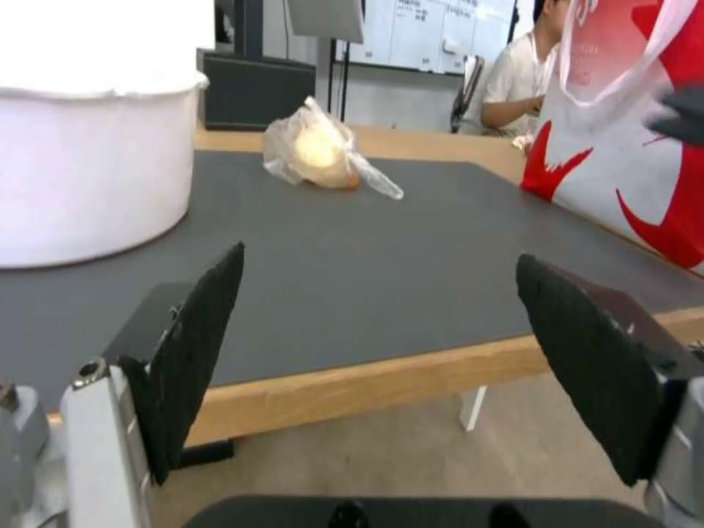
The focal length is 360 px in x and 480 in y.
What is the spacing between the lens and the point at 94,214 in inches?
9.85

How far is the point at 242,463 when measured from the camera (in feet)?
3.608

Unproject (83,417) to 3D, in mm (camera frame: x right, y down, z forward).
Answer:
(-52, 22, 68)

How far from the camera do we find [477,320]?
10.87 inches

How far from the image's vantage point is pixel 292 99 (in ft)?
2.213

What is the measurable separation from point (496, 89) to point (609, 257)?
1929mm

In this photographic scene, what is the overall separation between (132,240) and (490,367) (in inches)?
11.08

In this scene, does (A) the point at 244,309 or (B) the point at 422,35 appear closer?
(A) the point at 244,309

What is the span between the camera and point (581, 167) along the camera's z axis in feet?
1.542

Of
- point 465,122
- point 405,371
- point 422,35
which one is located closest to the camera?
point 405,371

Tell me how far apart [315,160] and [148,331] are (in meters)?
0.364

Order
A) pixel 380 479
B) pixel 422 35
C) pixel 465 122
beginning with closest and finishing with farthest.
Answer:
1. pixel 380 479
2. pixel 465 122
3. pixel 422 35

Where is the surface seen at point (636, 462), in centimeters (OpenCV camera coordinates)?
(6.4, 3.3, 8.0)

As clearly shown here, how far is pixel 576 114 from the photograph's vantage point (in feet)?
1.505

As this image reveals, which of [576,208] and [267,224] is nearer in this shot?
[267,224]

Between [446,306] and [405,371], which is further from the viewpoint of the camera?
[446,306]

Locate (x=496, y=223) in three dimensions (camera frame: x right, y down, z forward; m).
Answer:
(0.179, -0.040, 0.439)

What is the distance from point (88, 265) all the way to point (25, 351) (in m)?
0.079

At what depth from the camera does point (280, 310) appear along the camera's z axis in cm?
25.4

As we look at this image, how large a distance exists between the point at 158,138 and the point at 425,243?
0.249 meters

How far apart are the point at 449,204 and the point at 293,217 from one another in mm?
212

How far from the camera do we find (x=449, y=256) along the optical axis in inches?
13.97

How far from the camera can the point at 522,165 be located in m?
0.737
